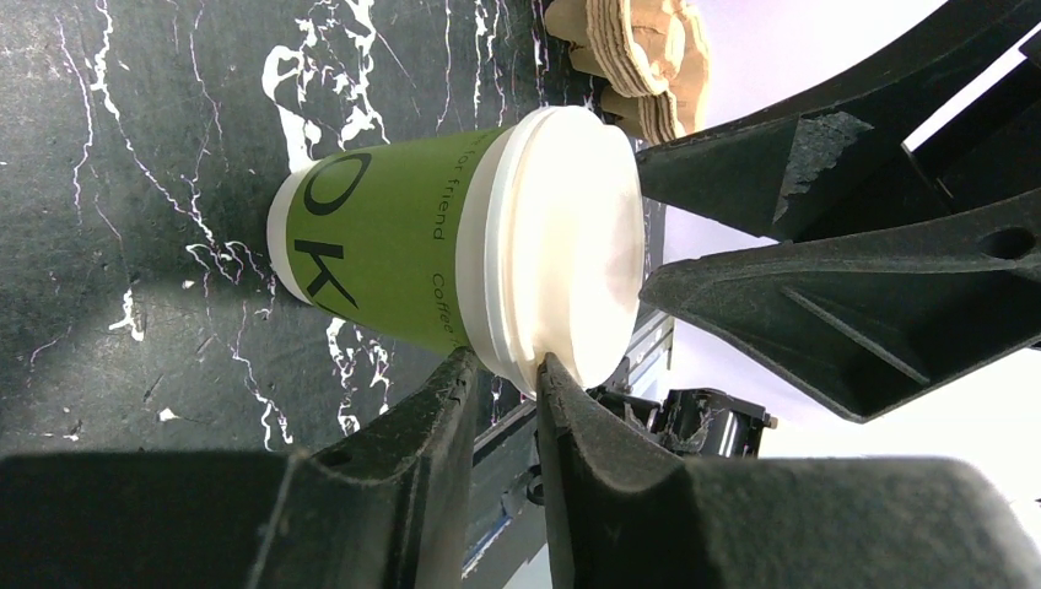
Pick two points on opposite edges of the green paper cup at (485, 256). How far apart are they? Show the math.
True size ≈ 12.7 cm
Edge pixels: (282, 281), (642, 238)
Apparent size = √((642 − 282)² + (281 − 238)²) = 363 px
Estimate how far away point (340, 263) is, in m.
0.166
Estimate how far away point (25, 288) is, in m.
0.136
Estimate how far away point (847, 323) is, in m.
0.144
